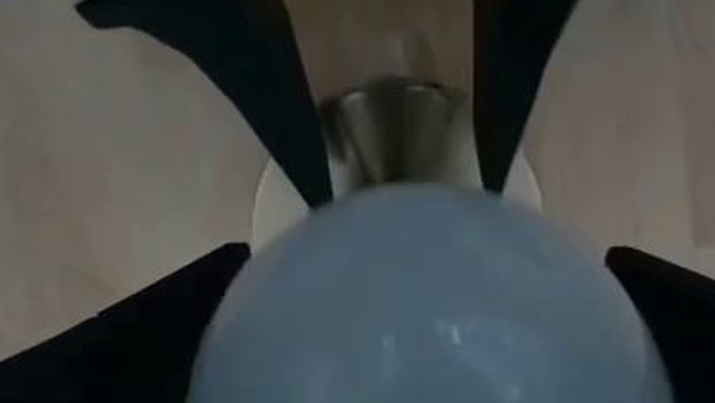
Operator: I'd like the distance from the camera to the spot at (657,236).
Robot: 20.7 centimeters
Operator: With the spot at (526,377) as zero, what's the depth of the spot at (398,56)?
Robot: 11.6 centimeters
Operator: How far is the spot at (129,316) from where the picture was taken?
Robot: 7.6 centimeters
Operator: Which object lies further away from the lens, the spot at (369,152) or the spot at (136,323)?
Robot: The spot at (369,152)
